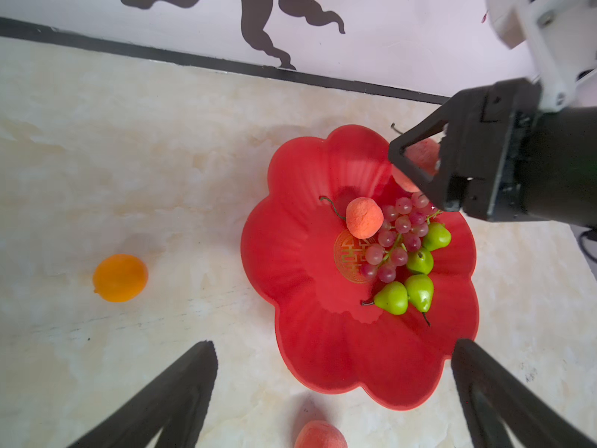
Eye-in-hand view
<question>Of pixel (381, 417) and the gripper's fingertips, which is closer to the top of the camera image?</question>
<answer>the gripper's fingertips</answer>
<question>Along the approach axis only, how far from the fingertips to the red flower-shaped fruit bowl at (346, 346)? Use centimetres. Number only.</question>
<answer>9.5</answer>
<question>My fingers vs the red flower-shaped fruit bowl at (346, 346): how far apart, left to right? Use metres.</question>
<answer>0.016 to the right</answer>
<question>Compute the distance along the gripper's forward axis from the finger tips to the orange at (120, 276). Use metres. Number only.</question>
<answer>0.081</answer>
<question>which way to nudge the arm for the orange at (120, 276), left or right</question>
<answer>left</answer>
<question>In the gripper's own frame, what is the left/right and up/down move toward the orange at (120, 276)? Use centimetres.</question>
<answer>15.0 to the left / 3.1 down</answer>
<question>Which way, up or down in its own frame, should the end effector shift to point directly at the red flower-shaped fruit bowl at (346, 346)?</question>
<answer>down</answer>
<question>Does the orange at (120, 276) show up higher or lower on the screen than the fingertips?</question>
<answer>higher</answer>
